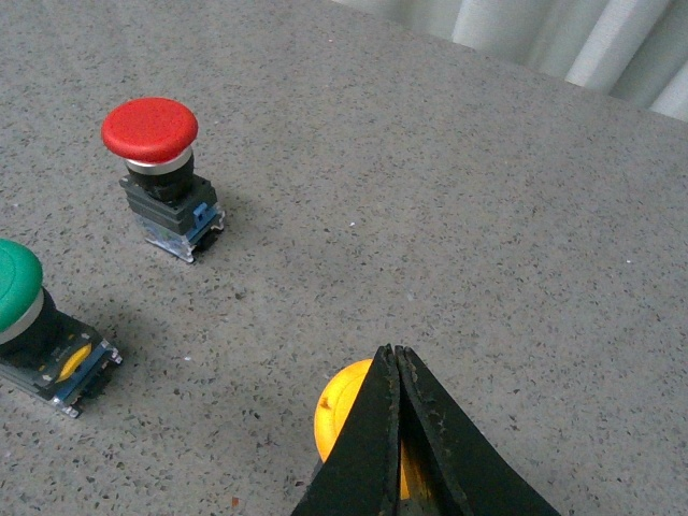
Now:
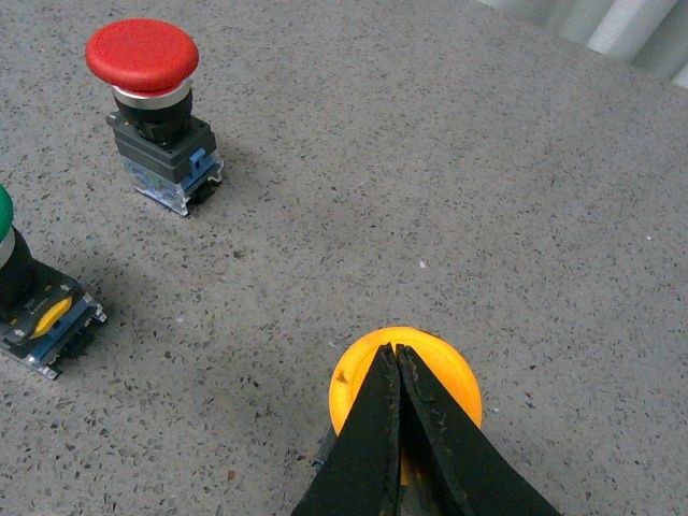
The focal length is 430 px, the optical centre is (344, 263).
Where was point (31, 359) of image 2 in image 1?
[56, 400]
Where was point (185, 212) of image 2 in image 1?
[191, 259]
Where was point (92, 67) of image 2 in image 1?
[108, 143]
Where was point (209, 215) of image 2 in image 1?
[212, 261]
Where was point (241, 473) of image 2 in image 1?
[244, 499]
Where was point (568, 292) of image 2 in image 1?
[549, 318]
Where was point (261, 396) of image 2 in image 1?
[262, 426]
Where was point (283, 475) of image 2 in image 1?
[282, 500]
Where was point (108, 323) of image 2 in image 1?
[123, 364]
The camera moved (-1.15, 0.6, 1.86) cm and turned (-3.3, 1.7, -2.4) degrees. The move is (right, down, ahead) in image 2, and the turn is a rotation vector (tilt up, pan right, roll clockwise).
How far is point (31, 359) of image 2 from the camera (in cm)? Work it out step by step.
Match in image 1: (56, 400)
Lens distortion: small
Without the rotation = (56, 400) rotated by (3.3, -1.7, 2.4) degrees = (37, 363)
Parallax in x = 37 − 31 = 6 px, too small to triangulate
Estimated depth ≈ 14.7 cm
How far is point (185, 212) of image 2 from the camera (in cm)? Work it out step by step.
Match in image 1: (191, 259)
Lens distortion: small
Without the rotation = (191, 259) rotated by (3.3, -1.7, 2.4) degrees = (177, 227)
Parallax in y = 227 − 212 = 15 px
Pixels from centre = 227 − 263 = -36 px
Depth = (focal length × move down − pixels from centre × move ahead) / parallax = (430 × 0.6 − (-36) × 1.86) / 15 = (258 − (-66.96)) / 15 = 324.96 / 15 = 21.7 cm
